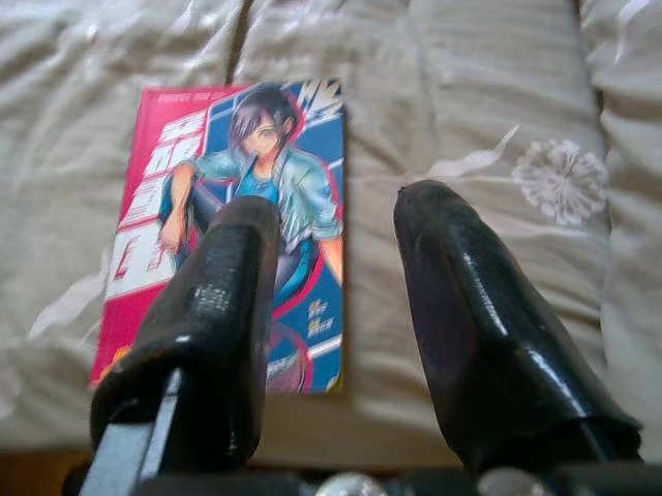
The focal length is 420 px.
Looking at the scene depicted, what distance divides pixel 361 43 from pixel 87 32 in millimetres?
218

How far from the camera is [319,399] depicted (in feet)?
0.80

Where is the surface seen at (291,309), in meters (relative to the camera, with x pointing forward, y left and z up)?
(0.248, 0.021, -0.040)

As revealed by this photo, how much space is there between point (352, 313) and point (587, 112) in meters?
0.21

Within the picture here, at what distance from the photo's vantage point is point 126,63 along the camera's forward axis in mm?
318

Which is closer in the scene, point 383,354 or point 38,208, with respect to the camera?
point 383,354

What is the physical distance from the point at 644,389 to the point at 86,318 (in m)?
0.31

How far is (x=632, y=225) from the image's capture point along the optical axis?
22.5 cm

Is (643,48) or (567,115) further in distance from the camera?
(567,115)

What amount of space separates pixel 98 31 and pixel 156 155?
0.13 metres

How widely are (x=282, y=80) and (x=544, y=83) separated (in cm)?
19.0

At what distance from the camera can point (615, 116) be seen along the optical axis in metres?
0.24

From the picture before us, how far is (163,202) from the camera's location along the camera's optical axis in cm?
27.5

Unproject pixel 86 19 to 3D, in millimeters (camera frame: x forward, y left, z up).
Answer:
(334, 193, 181)

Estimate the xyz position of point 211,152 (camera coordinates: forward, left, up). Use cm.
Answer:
(28.3, 7.8, 6.2)

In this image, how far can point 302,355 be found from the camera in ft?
0.79

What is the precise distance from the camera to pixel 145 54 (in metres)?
0.32

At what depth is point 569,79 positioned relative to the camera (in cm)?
29.1

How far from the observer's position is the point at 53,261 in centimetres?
27.6

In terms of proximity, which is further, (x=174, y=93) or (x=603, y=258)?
(x=174, y=93)
